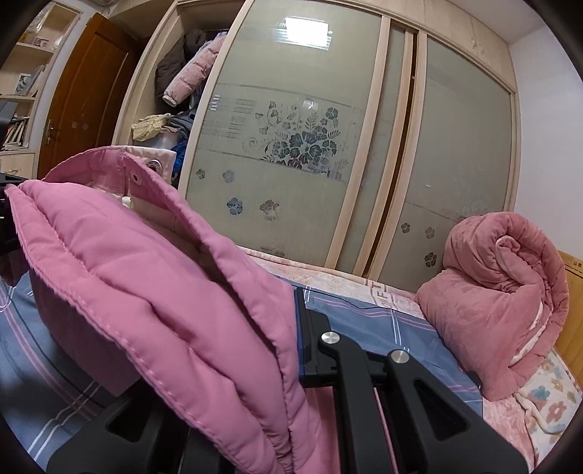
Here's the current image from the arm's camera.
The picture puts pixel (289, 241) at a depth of 1021 mm.
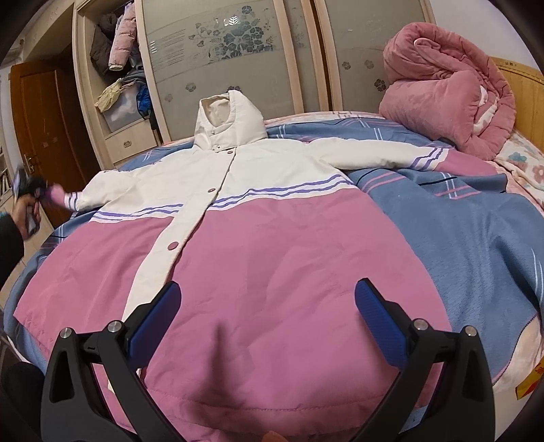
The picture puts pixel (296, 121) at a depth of 845 mm.
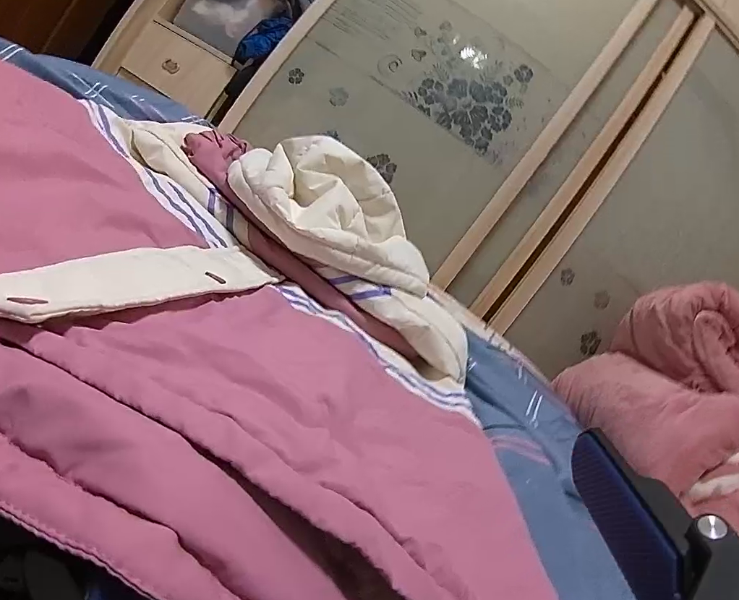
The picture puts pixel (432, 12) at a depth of 1109 mm.
